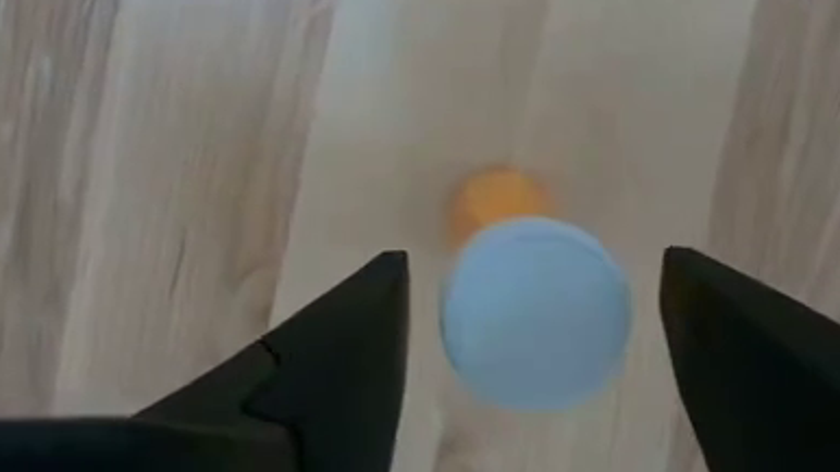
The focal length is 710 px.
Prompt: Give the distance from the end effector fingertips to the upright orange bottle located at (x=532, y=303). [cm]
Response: 1.6 centimetres.

